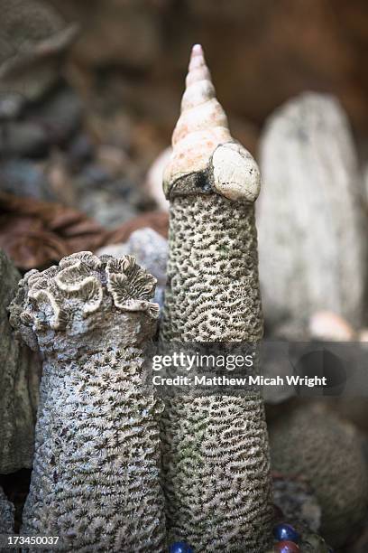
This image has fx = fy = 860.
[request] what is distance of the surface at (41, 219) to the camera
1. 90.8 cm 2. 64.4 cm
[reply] 2
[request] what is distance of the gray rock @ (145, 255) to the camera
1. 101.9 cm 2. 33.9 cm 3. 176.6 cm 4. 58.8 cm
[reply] 4
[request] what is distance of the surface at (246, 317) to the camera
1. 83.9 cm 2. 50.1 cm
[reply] 2
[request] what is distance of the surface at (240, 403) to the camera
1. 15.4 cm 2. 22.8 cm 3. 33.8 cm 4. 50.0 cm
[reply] 4
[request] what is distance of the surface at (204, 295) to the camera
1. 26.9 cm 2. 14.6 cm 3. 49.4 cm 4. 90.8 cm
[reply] 3
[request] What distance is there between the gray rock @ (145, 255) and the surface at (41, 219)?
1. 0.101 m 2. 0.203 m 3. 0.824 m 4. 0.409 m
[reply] 1
